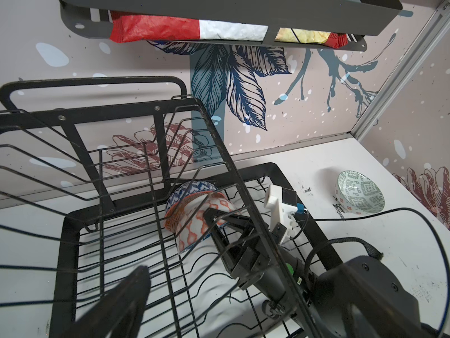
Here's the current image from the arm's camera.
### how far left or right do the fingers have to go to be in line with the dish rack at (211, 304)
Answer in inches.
Left by 1.8 in

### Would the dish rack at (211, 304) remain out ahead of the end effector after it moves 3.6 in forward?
Yes

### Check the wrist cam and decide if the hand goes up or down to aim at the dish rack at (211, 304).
Down

